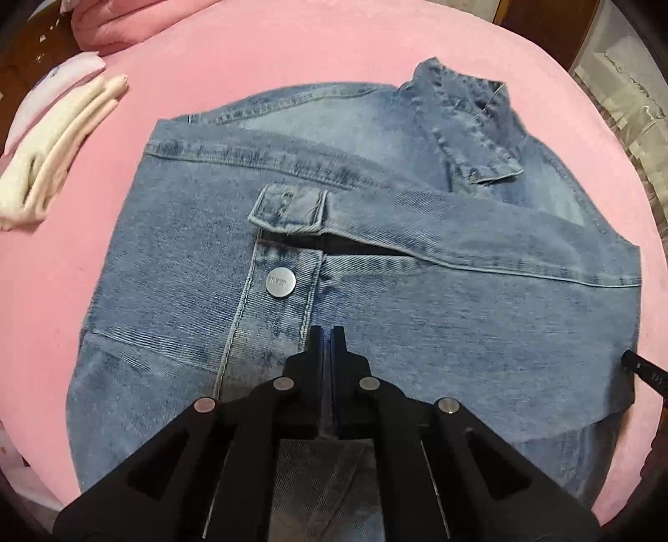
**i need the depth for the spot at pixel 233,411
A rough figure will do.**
I'd say 7 cm.

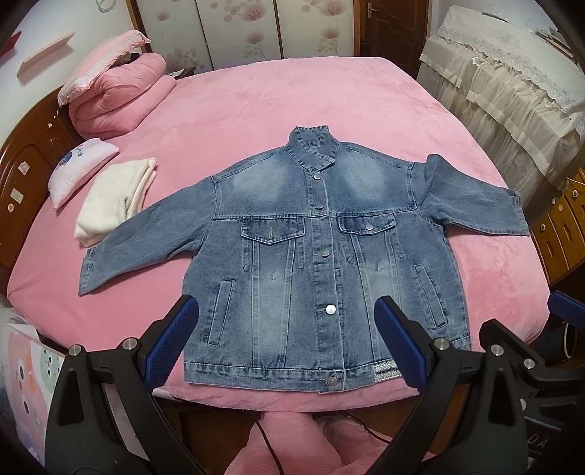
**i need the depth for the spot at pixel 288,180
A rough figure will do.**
I'd say 60 cm.

